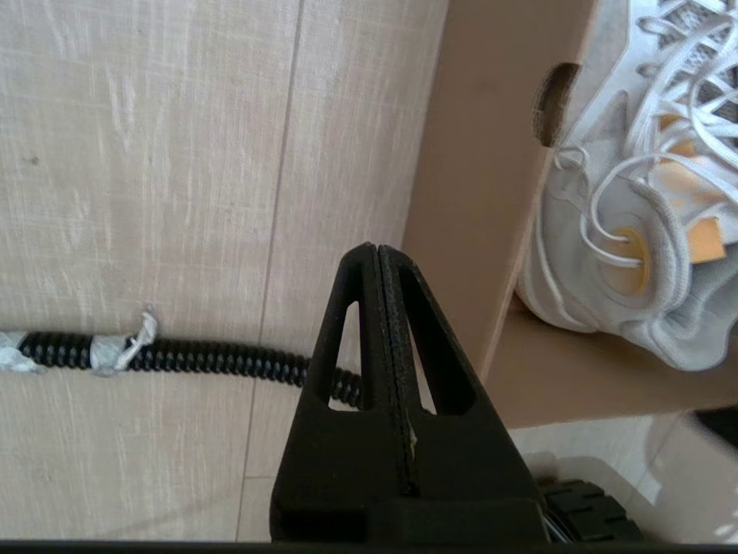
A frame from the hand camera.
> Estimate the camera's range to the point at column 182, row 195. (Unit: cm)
28 cm.
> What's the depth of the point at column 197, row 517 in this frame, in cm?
38 cm, roughly.
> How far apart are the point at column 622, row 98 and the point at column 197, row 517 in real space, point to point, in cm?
Just about 40 cm.
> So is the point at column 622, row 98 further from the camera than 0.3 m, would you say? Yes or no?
no
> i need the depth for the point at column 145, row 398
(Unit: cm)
Depth: 33 cm.
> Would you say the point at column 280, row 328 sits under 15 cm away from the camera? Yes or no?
no
